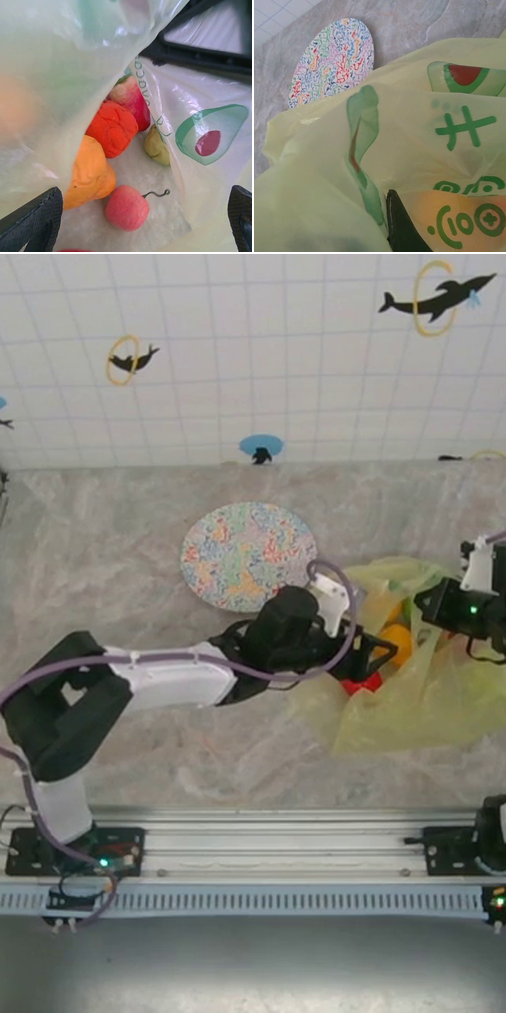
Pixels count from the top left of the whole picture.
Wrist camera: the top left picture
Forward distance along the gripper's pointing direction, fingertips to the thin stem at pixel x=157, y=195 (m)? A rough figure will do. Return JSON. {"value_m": 0.12}
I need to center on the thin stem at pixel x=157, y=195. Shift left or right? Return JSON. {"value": "right"}
